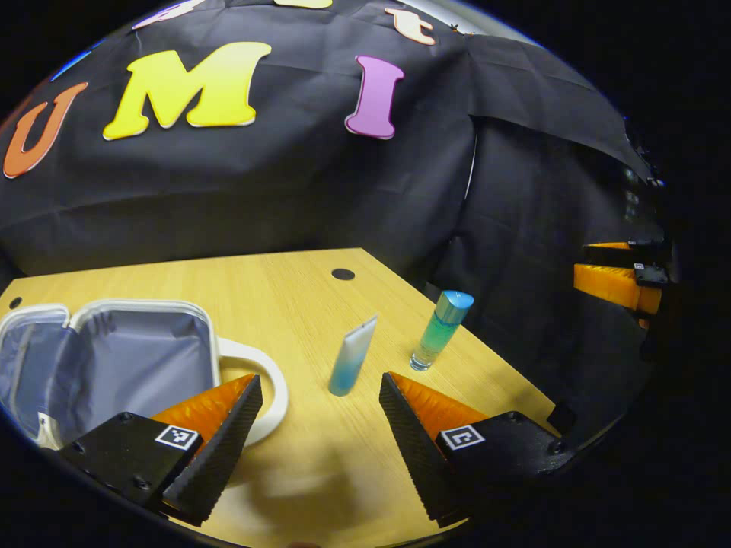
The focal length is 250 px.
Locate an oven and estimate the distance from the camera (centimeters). I don't see an oven.
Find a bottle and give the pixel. column 441, row 329
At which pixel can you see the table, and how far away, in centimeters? column 298, row 304, 40.0 cm
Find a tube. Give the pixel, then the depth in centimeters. column 352, row 356, 21.3 cm
